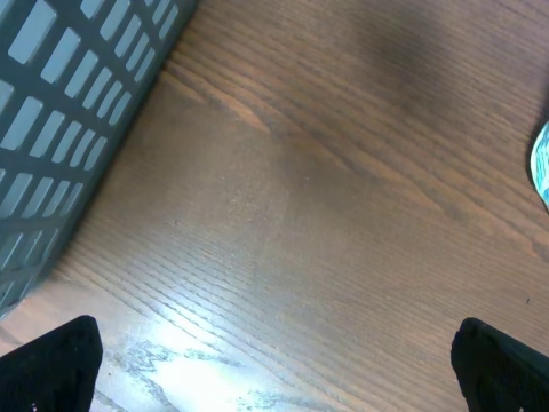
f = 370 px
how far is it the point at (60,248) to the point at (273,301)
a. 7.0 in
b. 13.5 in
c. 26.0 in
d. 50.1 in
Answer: a. 7.0 in
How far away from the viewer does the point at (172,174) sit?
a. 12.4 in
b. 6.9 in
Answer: a. 12.4 in
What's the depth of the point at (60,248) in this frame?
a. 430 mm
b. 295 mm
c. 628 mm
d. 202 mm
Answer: b. 295 mm
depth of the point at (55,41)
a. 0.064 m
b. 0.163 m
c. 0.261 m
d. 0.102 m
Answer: b. 0.163 m
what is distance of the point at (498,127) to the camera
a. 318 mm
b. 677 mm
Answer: a. 318 mm
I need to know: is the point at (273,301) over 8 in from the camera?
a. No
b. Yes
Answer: b. Yes
